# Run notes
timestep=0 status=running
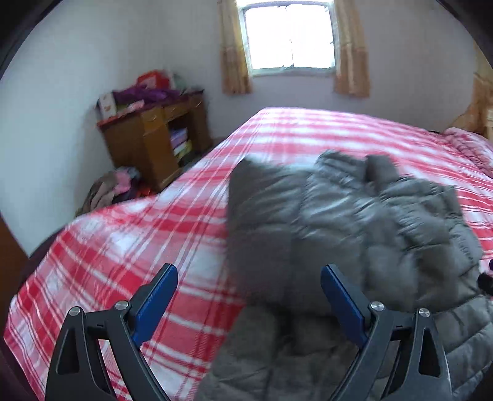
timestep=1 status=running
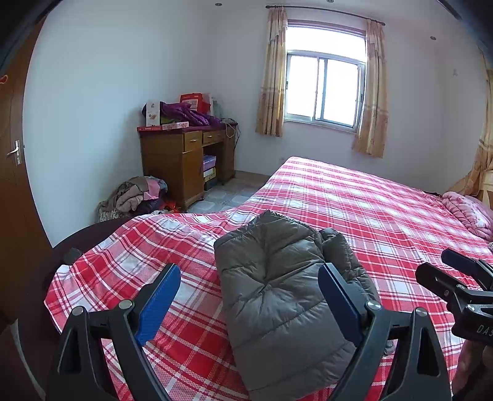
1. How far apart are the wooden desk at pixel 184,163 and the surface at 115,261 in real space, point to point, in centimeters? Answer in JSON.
{"value_cm": 136.4}
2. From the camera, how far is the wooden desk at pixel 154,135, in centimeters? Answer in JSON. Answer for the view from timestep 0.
{"value_cm": 133.8}
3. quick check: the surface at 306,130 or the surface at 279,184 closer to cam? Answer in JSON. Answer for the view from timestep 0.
{"value": "surface at 279,184"}
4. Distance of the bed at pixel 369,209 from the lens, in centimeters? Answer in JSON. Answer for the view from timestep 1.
{"value_cm": 72.2}
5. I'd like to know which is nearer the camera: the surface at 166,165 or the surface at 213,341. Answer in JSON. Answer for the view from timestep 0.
{"value": "surface at 213,341"}
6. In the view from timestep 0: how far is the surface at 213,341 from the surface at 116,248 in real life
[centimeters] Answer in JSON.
{"value_cm": 22.1}
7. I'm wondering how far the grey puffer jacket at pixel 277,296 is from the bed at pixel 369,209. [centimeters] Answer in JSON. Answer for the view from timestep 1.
{"value_cm": 70.1}
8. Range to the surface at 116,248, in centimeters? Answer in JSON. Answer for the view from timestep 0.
{"value_cm": 26.0}
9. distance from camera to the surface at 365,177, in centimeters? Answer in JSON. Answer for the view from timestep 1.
{"value_cm": 124.0}
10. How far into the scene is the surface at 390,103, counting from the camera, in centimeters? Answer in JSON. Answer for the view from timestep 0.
{"value_cm": 144.3}
